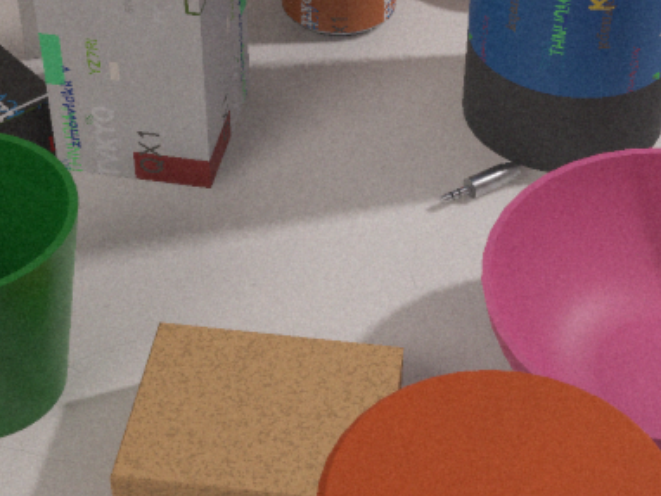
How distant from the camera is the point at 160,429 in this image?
50.6cm

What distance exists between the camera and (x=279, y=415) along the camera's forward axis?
510 mm

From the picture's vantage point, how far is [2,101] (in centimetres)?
63.0

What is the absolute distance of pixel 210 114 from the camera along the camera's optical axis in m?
0.62

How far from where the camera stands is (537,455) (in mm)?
346

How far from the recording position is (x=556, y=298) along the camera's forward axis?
0.57 m

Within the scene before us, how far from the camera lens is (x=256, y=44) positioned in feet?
2.33

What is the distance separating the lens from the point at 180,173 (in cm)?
63.3

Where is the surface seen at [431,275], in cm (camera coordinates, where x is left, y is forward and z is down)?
(-3.9, 59.9, 1.1)
